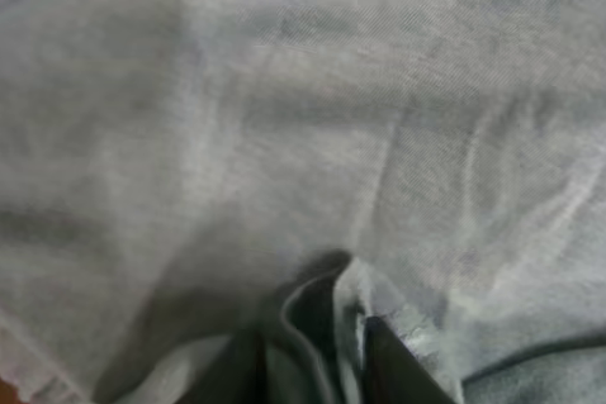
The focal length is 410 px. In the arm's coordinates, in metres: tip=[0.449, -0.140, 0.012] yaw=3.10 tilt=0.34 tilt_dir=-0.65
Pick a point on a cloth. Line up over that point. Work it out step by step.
Cloth: pixel (194, 123)
Spot straight below the gripper: (317, 333)
Gap right in the image ~ -0.035 m
Gap up in the image ~ 0.047 m
Image right, in the arm's axes = (cos(yaw), sin(yaw)) = (cos(3.10), sin(3.10)) = (-0.999, 0.042)
Image up, in the arm's axes = (-sin(yaw), cos(yaw)) = (-0.042, -0.999)
Move = gap right * image right + gap up * image up = -0.035 * (-0.999, 0.042) + 0.047 * (-0.042, -0.999) = (0.033, -0.048) m
Target = tip + move = (0.449, -0.140) + (0.033, -0.048) = (0.482, -0.188) m
Distance to move = sqrt(0.033**2 + (-0.048)**2) = 0.058 m
Lined up to begin with (within 0.02 m)? 0.058 >= 0.02, so no
